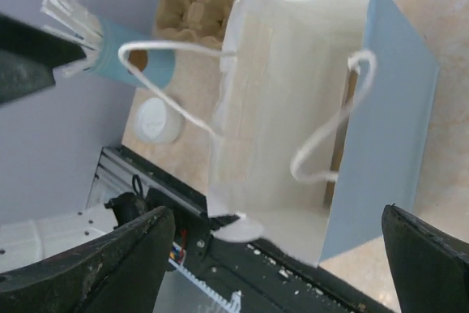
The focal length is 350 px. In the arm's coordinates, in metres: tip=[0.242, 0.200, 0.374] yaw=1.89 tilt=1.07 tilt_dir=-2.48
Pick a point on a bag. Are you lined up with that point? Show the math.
Bag: pixel (304, 22)
Going straight down, the gripper lands at: (424, 203)
Gap right in the image ~ -0.079 m
Gap up in the image ~ 0.185 m
Image right, in the arm's axes = (cos(yaw), sin(yaw)) = (cos(1.89), sin(1.89)) = (-0.314, 0.949)
Image up, in the arm's axes = (-sin(yaw), cos(yaw)) = (-0.949, -0.314)
Move = gap right * image right + gap up * image up = -0.079 * (-0.314, 0.949) + 0.185 * (-0.949, -0.314) = (-0.151, -0.133) m
Target = tip + move = (0.242, 0.200) + (-0.151, -0.133) = (0.091, 0.067) m
Length of the move = sqrt((-0.151)**2 + (-0.133)**2) = 0.201 m
Lined up (within 0.02 m)? 0.201 >= 0.02, so no
